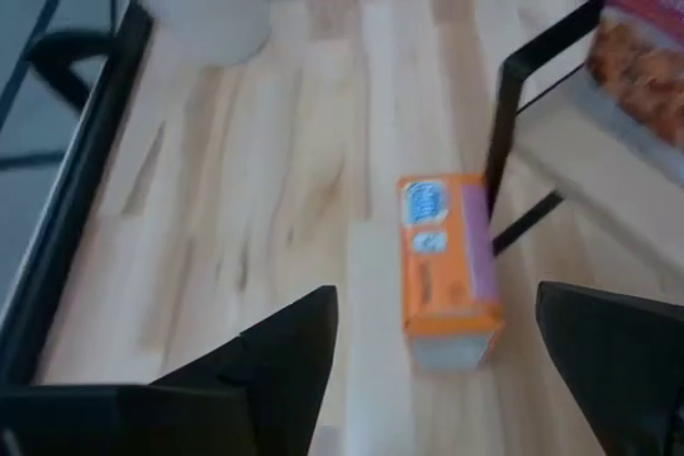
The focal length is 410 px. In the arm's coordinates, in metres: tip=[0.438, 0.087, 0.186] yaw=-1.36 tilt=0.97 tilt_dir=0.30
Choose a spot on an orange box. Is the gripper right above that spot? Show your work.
Orange box: pixel (451, 304)
Going straight down, the gripper lands at: (455, 425)
Gap right in the picture ≈ 0.004 m
Gap up in the picture ≈ 0.021 m
Picture right, in the arm's axes = (cos(yaw), sin(yaw)) = (cos(-1.36), sin(-1.36)) = (0.209, -0.978)
Picture up, in the arm's axes = (-sin(yaw), cos(yaw)) = (0.978, 0.209)
Move = gap right × picture right + gap up × picture up = 0.004 × (0.209, -0.978) + 0.021 × (0.978, 0.209) = (0.021, 0.000) m
New position = tip + move = (0.438, 0.087) + (0.021, 0.000) = (0.459, 0.087) m
Length of the move = √(0.021² + 0.000²) = 0.021 m
Lined up (within 0.02 m)? 0.021 ≥ 0.02, so no
